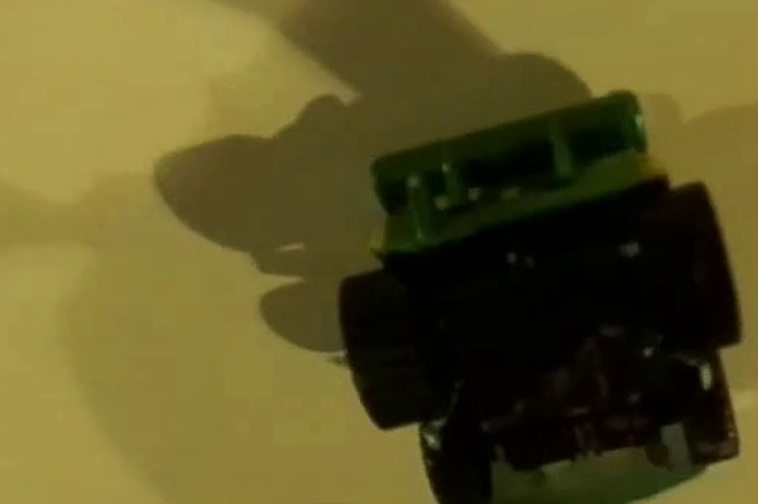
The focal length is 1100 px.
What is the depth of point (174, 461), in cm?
28.4
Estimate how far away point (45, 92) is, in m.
0.19
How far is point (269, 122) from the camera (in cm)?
19.4
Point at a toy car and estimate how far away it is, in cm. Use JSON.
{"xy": [544, 314], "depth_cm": 18.4}
